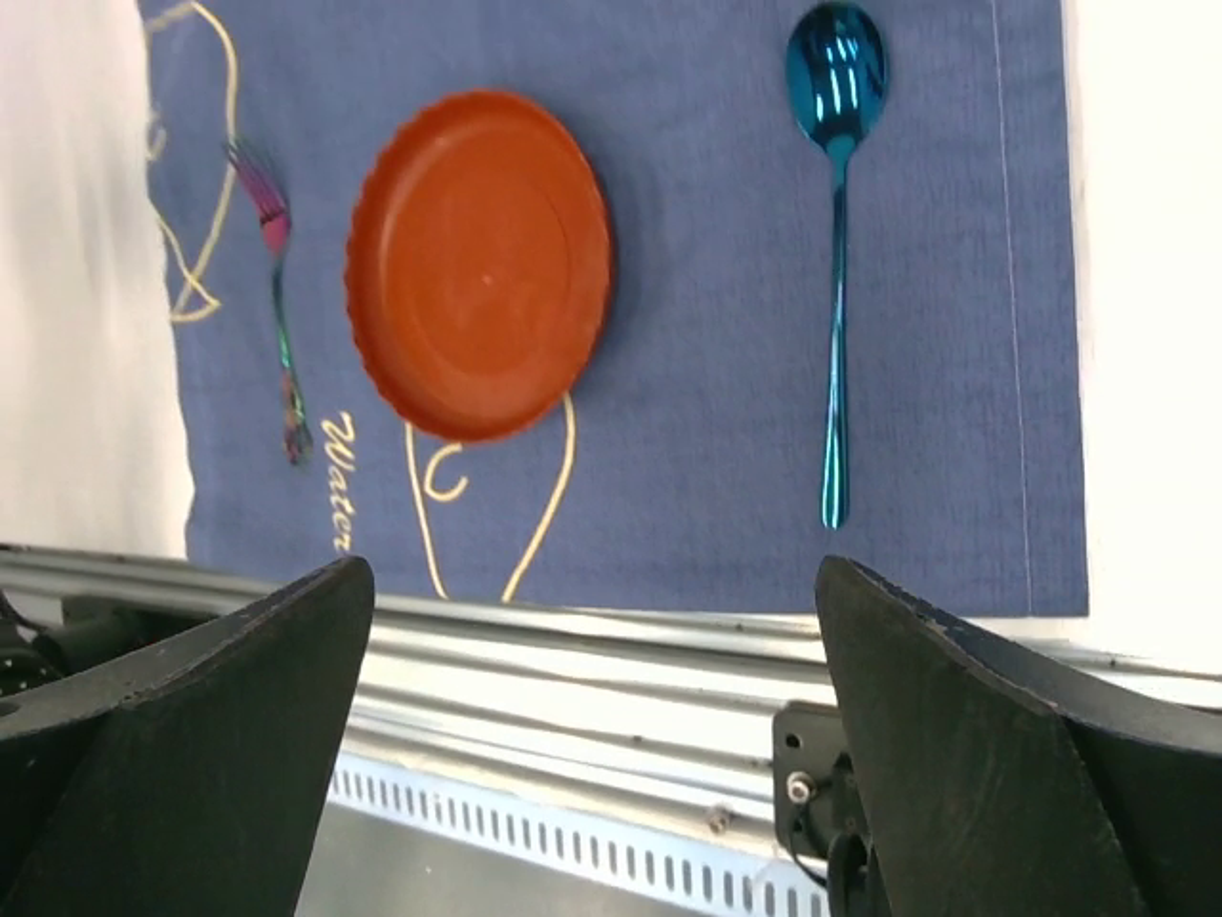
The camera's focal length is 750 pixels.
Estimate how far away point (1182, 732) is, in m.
0.067
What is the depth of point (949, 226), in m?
0.288
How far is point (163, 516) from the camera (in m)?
0.557
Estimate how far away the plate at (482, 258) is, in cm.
37.1
